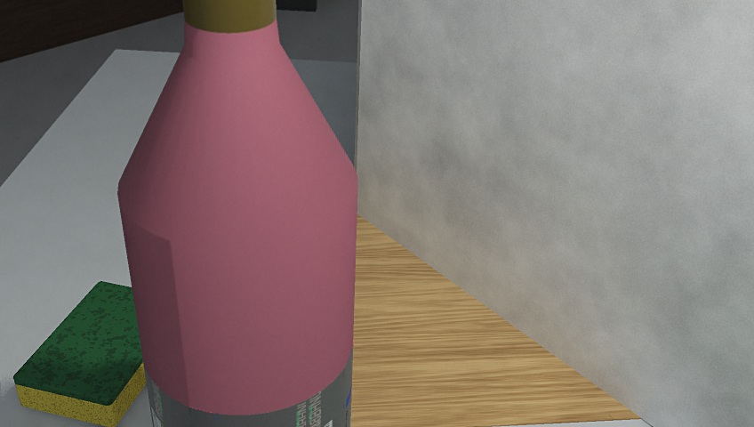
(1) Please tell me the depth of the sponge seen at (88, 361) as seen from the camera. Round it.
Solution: 51 cm
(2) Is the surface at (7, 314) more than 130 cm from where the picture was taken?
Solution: no
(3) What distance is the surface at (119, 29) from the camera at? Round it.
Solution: 325 cm
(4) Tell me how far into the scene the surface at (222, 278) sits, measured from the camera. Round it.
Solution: 28 cm
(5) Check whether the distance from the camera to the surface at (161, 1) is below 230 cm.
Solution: no
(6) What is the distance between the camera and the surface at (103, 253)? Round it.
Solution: 65 cm
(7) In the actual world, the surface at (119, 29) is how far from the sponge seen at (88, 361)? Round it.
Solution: 297 cm
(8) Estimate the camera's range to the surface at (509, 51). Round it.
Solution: 52 cm
